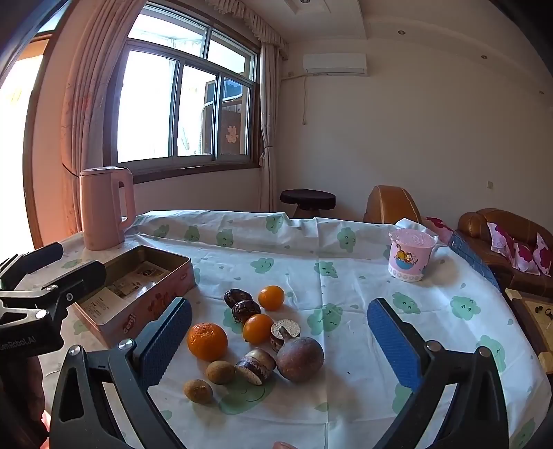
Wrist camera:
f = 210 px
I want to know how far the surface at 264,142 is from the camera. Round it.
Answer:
230 centimetres
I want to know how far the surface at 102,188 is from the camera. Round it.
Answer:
40 centimetres
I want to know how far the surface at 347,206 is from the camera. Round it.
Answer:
248 centimetres
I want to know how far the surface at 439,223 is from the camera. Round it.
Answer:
141 centimetres
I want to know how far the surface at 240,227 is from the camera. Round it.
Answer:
51 centimetres
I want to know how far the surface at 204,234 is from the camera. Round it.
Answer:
51 centimetres
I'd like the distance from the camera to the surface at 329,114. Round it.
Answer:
221 centimetres
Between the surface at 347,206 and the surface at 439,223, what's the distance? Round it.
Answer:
121 centimetres
